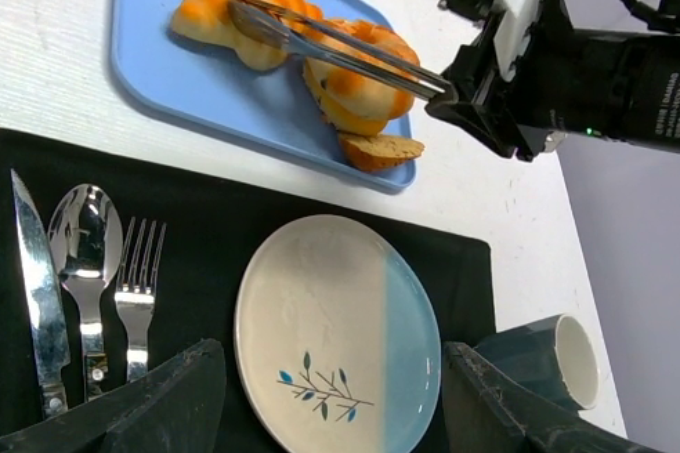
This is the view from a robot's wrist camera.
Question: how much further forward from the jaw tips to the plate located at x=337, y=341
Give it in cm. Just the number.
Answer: 16.1

